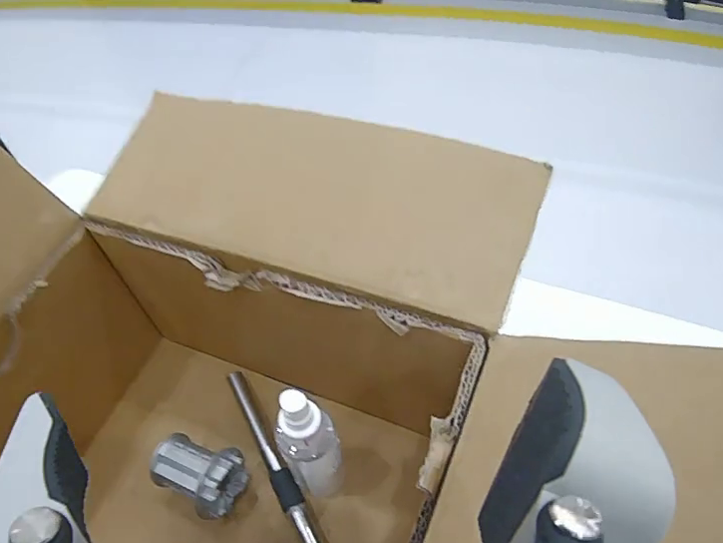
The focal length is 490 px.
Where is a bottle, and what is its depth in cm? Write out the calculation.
Location: (306, 447)
Edge pixels: (280, 453), (336, 431)
Span in the image = √((336 − 280)² + (453 − 431)²) = 60 px
Actual span ≈ 3.9 cm
Distance from the camera = focal length × actual span ÷ span in the image = 490 × 3.9 ÷ 60 = 31.9 cm
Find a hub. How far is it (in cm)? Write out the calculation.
Location: (195, 479)
Edge pixels: (158, 444), (239, 495)
Span in the image = √((239 − 158)² + (495 − 444)²) = 96 px
Actual span ≈ 7.3 cm
Distance from the camera = focal length × actual span ÷ span in the image = 490 × 7.3 ÷ 96 = 37.3 cm
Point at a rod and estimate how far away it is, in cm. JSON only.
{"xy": [290, 495], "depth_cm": 36.8}
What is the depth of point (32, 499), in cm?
8.5
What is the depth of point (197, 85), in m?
1.849
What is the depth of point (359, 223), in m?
0.301
